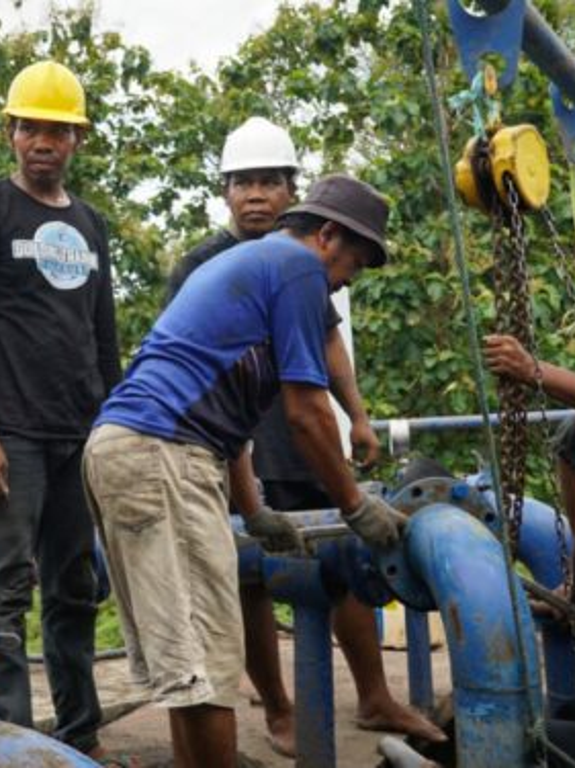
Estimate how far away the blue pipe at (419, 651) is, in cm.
475.0
